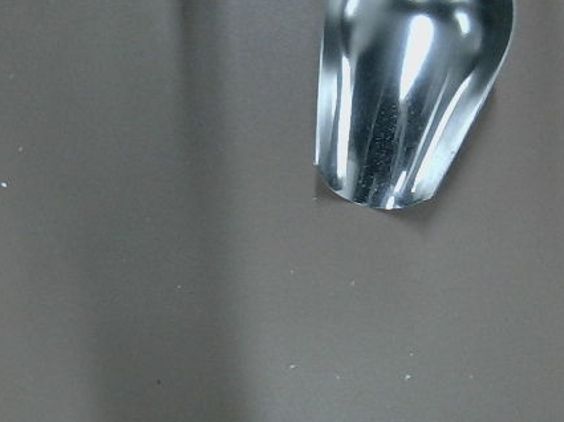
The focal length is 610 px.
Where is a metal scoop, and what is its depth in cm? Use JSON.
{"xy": [421, 12], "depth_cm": 32.5}
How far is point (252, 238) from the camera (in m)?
0.357
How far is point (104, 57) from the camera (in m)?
0.357
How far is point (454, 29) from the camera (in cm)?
32.4
